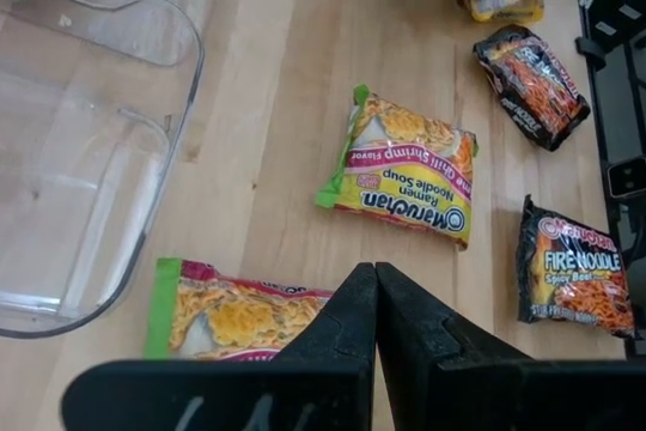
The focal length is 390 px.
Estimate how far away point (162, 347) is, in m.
0.229
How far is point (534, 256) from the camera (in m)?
0.368
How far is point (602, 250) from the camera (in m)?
0.400
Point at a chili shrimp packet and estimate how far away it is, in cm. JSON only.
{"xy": [402, 178], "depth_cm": 31.4}
